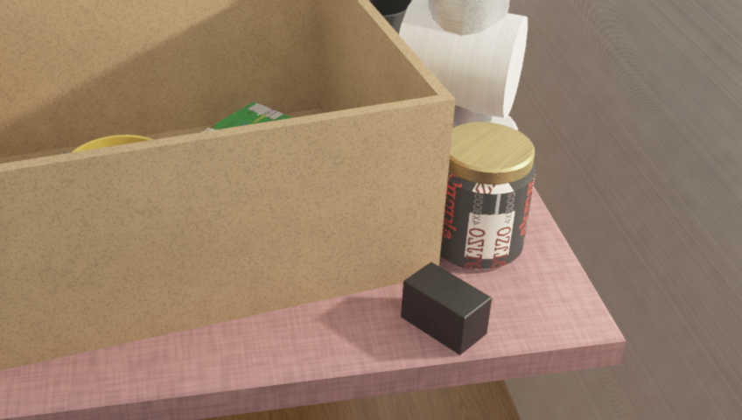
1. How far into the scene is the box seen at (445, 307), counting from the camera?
725 mm
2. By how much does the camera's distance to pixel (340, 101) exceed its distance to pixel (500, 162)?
185 mm
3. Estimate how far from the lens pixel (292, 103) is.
1013 mm
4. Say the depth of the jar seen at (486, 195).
770 mm
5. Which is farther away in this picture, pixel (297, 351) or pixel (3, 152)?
Pixel (3, 152)
